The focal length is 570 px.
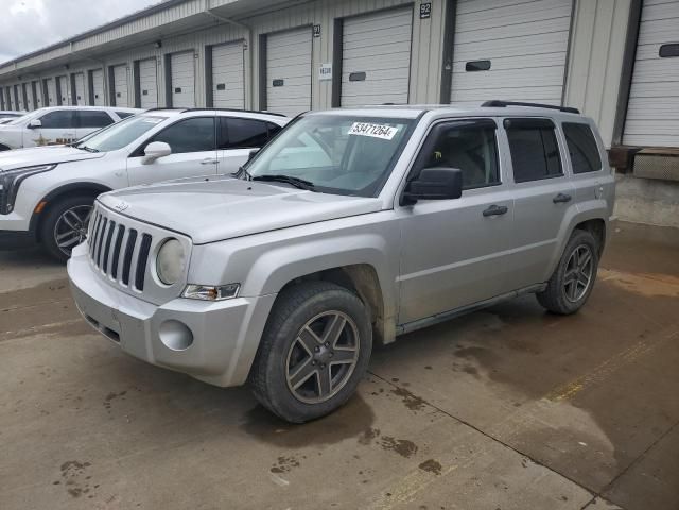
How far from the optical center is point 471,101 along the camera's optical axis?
1112cm

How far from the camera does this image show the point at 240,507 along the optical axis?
259cm

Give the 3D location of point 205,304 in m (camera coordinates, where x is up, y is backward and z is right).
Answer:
(-0.24, -2.79, -0.65)

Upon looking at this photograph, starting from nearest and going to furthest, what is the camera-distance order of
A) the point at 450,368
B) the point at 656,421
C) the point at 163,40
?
the point at 656,421 < the point at 450,368 < the point at 163,40

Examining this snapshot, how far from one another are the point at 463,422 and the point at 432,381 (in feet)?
1.78

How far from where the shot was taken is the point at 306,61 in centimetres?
1448

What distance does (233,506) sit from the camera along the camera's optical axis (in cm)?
260

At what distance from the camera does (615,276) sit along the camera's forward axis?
6680 mm

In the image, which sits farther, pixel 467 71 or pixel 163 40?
pixel 163 40

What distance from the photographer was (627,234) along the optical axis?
28.6 feet

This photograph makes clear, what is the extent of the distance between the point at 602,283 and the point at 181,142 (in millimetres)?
5213

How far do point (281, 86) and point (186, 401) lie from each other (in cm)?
1310

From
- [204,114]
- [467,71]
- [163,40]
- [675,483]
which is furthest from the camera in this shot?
[163,40]

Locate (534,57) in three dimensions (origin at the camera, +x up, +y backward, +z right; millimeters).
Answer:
(3425, -9977, 3388)

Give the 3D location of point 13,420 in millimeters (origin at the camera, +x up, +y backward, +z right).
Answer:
(-943, -3277, -1865)

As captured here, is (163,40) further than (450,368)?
Yes

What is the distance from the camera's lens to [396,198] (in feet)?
11.6

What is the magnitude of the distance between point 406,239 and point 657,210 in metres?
6.87

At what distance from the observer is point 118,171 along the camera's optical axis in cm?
663

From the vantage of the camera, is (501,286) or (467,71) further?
(467,71)

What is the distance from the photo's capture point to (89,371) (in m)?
3.90

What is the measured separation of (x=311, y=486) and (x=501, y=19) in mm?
9751

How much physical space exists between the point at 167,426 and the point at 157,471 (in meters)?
0.43
